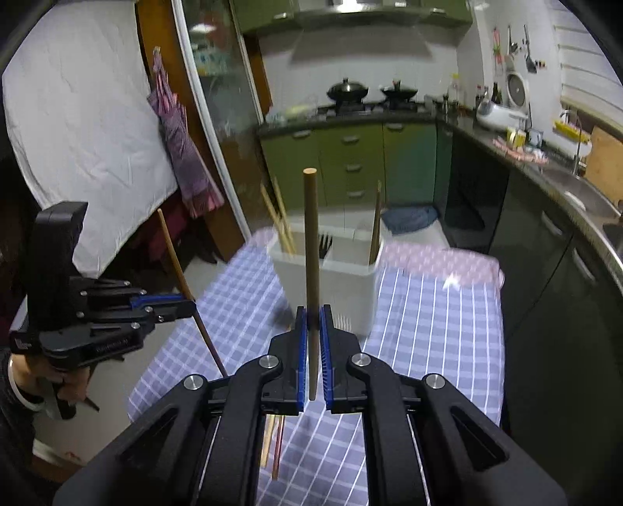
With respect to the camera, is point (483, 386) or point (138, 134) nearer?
point (483, 386)

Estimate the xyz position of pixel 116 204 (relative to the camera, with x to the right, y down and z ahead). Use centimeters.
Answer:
(-86.6, -23.4, 80.1)

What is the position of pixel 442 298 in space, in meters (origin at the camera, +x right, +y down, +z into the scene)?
(0.242, 0.075, 0.381)

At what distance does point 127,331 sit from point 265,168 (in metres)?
1.844

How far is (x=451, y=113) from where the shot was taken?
133.5 cm

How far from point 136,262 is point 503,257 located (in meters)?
2.071

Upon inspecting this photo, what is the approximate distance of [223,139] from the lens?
1.188 meters

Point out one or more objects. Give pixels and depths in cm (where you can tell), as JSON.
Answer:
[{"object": "lighter wooden chopstick", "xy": [311, 241], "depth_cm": 10.1}, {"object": "glass door", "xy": [218, 116]}, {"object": "hanging purple cloth", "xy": [183, 148], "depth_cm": 103.5}, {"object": "blue checked cloth", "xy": [428, 331], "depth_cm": 34.2}, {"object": "white utensil holder", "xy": [330, 284], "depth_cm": 29.7}]

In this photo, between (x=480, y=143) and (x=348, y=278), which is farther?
(x=480, y=143)

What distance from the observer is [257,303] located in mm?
458

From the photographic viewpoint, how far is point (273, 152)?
1649mm

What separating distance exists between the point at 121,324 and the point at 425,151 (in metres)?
1.841

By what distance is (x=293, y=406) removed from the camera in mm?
63

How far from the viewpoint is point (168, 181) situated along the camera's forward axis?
113.5 centimetres

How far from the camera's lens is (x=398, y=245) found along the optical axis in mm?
507

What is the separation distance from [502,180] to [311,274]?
3.441 feet

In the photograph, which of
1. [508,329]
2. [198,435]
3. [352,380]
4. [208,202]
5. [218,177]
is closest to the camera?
[198,435]

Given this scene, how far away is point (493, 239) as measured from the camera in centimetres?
86.3
